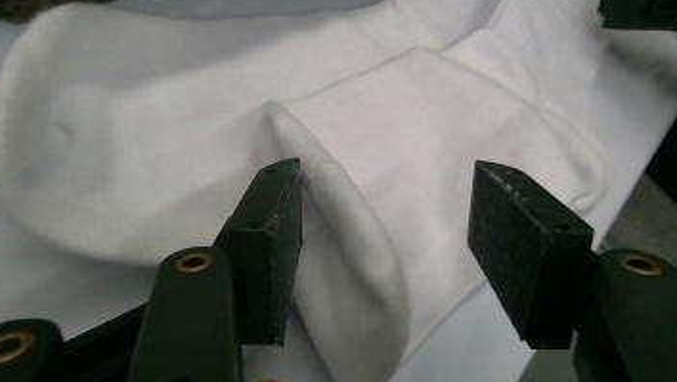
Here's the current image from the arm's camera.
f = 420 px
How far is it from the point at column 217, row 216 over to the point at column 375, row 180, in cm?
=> That's roughly 5.3 centimeters.
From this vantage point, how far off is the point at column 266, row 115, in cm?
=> Looks like 13.3 centimeters.
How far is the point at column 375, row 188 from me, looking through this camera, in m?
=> It's roughly 0.136 meters from the lens.
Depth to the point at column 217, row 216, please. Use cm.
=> Depth: 11.0 centimeters.
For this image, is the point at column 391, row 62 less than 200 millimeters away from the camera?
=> yes
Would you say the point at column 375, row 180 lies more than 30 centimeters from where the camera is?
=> no
